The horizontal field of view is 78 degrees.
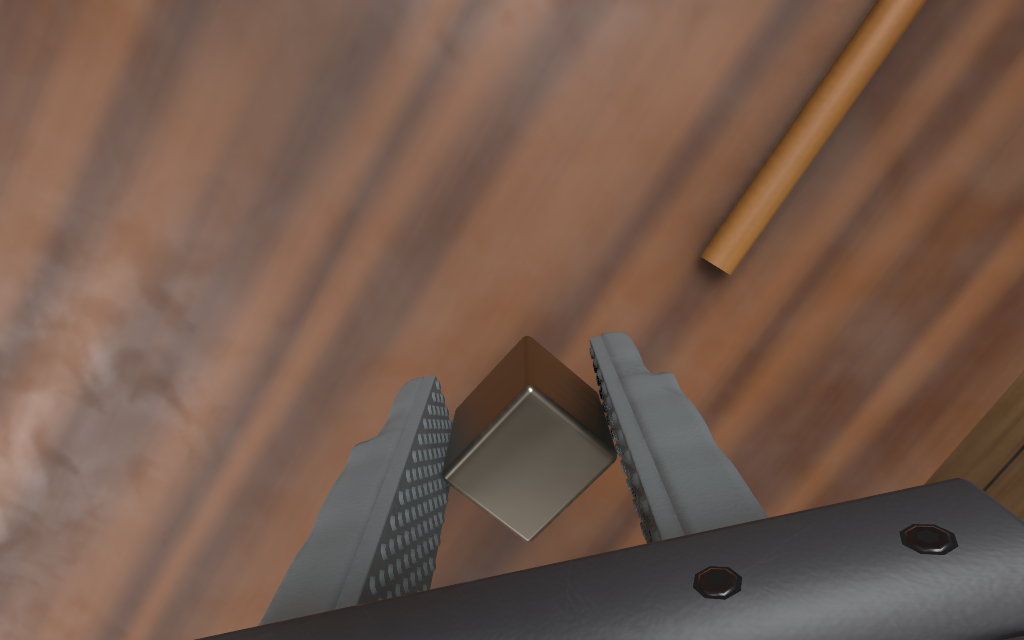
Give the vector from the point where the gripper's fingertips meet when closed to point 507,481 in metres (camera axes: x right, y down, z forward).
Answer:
(-0.004, 0.018, -0.029)

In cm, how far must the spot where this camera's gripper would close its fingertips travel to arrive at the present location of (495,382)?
1.3

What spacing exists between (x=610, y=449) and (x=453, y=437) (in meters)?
0.043

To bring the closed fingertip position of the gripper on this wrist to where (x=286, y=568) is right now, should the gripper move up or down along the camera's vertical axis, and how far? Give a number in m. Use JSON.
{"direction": "down", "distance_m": 0.109}

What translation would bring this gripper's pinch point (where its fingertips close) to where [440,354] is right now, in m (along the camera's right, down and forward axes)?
(-0.037, -0.005, 0.115)

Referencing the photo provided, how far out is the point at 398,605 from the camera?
7.2cm

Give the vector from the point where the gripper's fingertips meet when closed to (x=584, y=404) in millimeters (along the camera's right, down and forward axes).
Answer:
(16, 1, -16)

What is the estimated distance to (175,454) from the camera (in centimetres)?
31.2

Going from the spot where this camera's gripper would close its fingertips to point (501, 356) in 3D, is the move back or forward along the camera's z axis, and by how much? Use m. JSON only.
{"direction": "forward", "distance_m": 0.116}

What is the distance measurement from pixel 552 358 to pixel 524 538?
5.0 cm

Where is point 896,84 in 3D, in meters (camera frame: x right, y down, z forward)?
(0.163, -0.100, 0.269)

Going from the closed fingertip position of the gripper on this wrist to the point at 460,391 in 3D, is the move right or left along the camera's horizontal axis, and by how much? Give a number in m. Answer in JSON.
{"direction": "left", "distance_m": 0.028}

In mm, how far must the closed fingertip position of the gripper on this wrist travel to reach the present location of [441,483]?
40

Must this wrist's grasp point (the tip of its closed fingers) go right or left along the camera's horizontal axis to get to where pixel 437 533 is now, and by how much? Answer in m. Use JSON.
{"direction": "left", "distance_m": 0.020}

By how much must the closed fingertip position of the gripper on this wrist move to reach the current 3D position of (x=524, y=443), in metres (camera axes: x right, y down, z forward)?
(0.000, 0.008, -0.032)

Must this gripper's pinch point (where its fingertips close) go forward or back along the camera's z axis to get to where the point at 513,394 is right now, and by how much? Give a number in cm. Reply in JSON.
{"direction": "back", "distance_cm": 3.2}

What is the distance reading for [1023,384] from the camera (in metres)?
1.141

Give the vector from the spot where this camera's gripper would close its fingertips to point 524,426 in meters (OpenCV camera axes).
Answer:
(0.000, 0.004, -0.033)

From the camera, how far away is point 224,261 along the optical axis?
0.285m

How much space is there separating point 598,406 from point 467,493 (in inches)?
1.77
